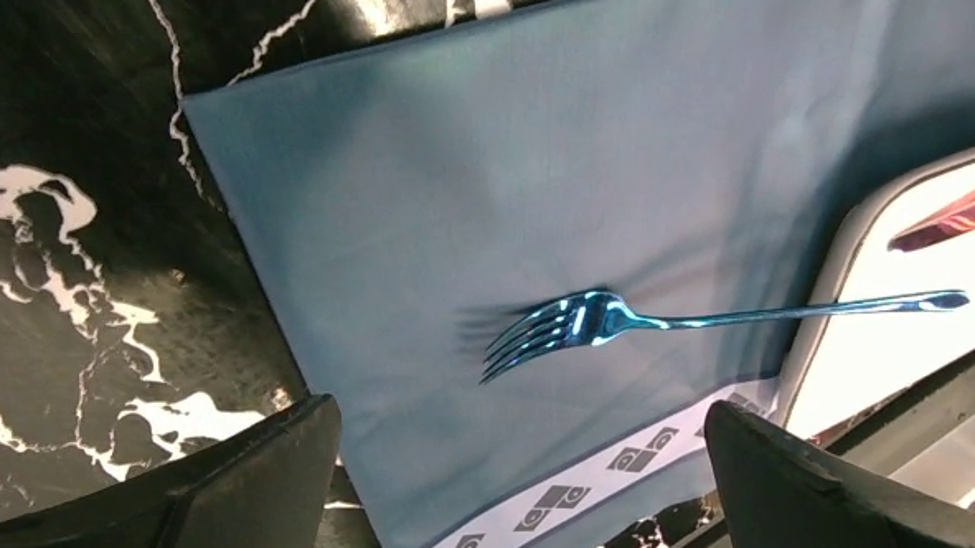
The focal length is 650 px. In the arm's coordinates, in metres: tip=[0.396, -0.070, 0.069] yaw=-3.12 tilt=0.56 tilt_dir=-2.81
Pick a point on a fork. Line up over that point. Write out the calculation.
Fork: at (588, 316)
Going straight down, the gripper lands at: (428, 291)
Offset right in the image ≈ 0.055 m
Offset up in the image ≈ -0.030 m
Image right, in the arm's axes = (cos(yaw), sin(yaw)) = (cos(-3.12), sin(-3.12)) = (-1.000, -0.022)
Image up, in the arm's axes = (-sin(yaw), cos(yaw)) = (0.022, -1.000)
Move = offset right * image right + offset up * image up = 0.055 * (-1.000, -0.022) + (-0.030) * (0.022, -1.000) = (-0.056, 0.029) m
New position = tip + move = (0.396, -0.070) + (-0.056, 0.029) = (0.340, -0.041) m
Distance to move = sqrt((-0.056)^2 + 0.029^2) = 0.063 m
Lined up before the move (within 0.02 m)? 0.063 >= 0.02, so no
